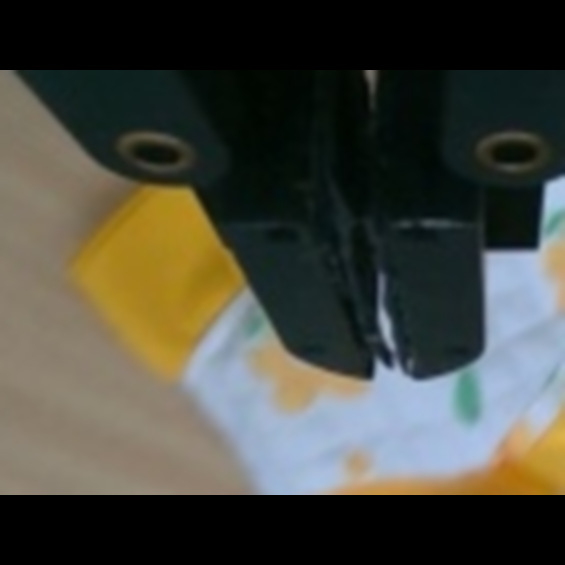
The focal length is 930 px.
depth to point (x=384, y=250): 8 centimetres
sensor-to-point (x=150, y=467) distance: 27 centimetres
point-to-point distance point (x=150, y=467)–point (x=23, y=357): 5 centimetres
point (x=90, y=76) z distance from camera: 7 centimetres
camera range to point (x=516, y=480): 22 centimetres
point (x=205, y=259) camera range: 21 centimetres
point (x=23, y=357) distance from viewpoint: 25 centimetres
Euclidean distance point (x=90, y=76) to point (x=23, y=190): 16 centimetres
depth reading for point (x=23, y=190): 22 centimetres
